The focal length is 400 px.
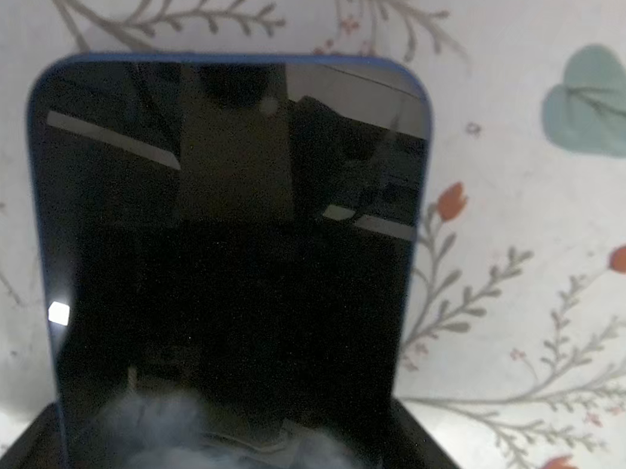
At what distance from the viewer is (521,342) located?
4.18 inches

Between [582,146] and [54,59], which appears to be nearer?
[54,59]

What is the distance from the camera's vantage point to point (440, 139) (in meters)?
0.086

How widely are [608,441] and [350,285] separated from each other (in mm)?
82

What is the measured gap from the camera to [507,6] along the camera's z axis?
8.0cm

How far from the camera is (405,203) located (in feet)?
0.260

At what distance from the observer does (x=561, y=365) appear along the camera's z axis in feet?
0.362

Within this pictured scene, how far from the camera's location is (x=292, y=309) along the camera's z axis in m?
0.080

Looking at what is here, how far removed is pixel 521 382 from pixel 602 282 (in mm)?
27

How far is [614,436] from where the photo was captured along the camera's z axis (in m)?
0.121

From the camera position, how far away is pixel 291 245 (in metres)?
0.076

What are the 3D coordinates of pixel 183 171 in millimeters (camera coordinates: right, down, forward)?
(-23, -10, 68)

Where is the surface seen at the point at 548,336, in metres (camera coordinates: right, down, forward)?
(0.050, 0.020, 0.107)

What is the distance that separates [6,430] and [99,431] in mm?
28

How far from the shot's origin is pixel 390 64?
0.075 m

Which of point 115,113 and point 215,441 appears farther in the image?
point 215,441

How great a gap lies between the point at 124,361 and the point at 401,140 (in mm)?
66

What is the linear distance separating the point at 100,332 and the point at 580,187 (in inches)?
3.93

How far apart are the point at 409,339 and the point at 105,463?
71 millimetres

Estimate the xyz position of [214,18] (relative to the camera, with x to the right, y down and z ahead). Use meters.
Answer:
(-0.018, -0.037, 0.068)

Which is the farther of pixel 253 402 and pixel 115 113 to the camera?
pixel 253 402
